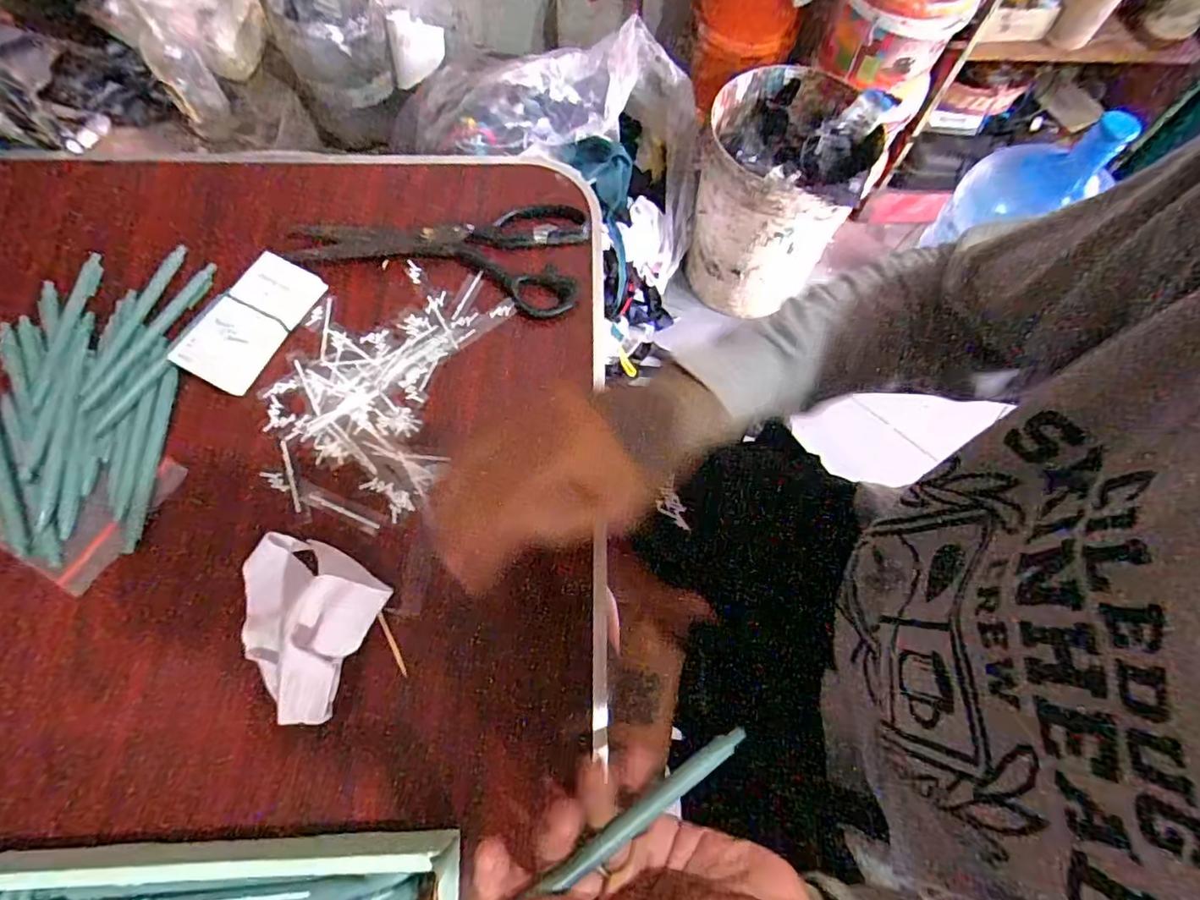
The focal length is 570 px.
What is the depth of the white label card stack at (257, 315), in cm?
44.0
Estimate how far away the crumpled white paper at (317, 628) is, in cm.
35.6
